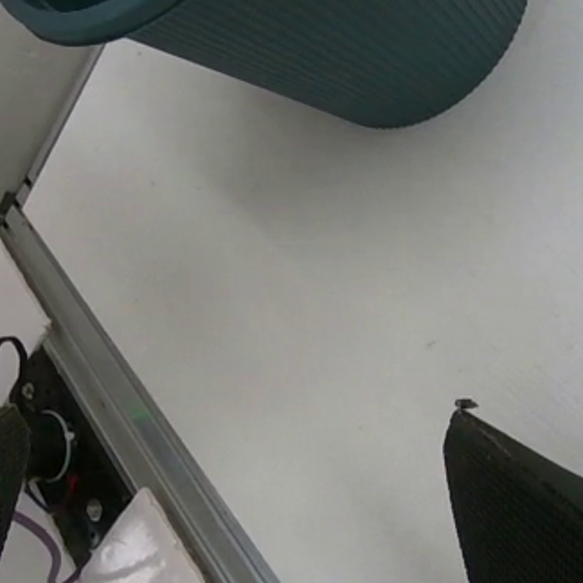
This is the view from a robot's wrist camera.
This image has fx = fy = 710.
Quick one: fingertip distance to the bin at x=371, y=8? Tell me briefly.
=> Roughly 253 mm.
